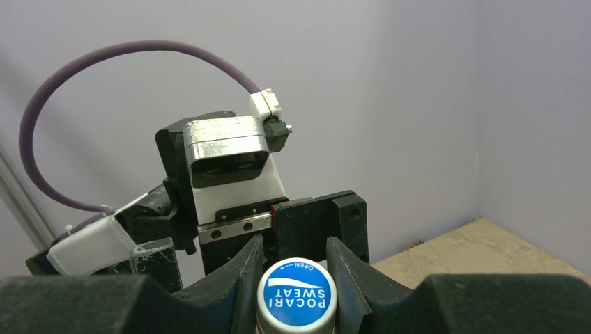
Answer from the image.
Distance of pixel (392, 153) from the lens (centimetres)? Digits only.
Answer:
77.5
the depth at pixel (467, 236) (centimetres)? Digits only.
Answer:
84.2
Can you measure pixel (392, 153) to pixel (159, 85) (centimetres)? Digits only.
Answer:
55.8
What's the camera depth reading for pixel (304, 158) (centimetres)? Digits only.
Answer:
71.9
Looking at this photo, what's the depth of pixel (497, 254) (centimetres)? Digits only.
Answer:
75.8
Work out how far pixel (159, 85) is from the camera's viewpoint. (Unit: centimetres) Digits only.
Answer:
58.8
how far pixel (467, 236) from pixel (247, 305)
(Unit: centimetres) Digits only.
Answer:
90.2
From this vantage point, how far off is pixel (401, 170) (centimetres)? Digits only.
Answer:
79.7
